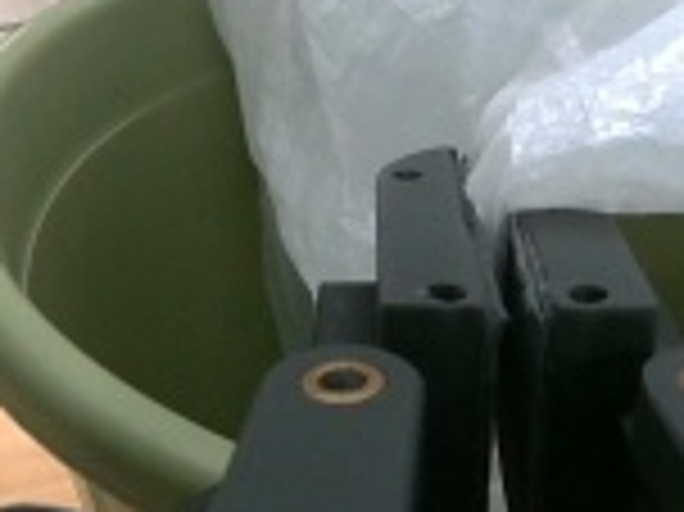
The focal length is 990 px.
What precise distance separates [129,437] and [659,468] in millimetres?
57

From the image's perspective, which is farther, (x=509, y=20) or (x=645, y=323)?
(x=509, y=20)

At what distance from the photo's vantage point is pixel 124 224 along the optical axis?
224 mm

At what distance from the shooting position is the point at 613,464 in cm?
8.7

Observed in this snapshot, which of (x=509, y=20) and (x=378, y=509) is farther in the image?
(x=509, y=20)

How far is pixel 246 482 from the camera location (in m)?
0.065

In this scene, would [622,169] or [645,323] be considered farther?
[622,169]

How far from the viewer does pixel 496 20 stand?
14.2cm

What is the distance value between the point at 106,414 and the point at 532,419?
4.7 cm

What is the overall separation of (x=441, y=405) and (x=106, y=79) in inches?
6.05

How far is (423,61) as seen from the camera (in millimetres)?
147

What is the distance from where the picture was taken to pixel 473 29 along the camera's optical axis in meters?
0.144

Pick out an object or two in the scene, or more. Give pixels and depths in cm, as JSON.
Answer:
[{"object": "bucket", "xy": [88, 242], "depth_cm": 21.2}]

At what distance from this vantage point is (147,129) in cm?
22.9

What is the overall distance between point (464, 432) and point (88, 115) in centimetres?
15.0

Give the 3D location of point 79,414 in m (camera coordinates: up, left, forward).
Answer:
(-0.017, 0.028, 0.108)

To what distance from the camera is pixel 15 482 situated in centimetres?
36.3

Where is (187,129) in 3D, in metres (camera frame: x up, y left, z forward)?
(0.030, 0.036, 0.238)
